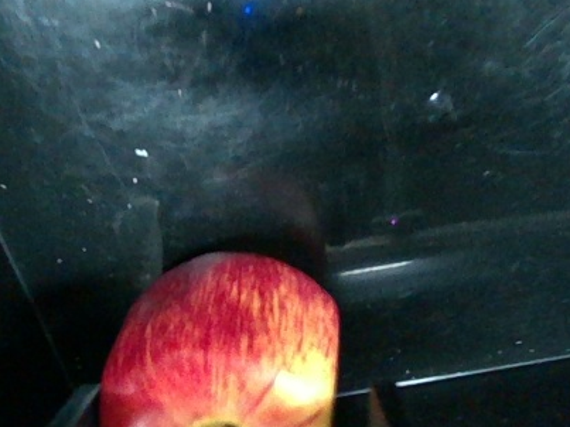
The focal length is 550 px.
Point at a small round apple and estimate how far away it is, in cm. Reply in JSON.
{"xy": [219, 405], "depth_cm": 13.5}
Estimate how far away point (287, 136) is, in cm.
17.2
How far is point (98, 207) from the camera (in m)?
0.18
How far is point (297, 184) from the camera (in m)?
0.18
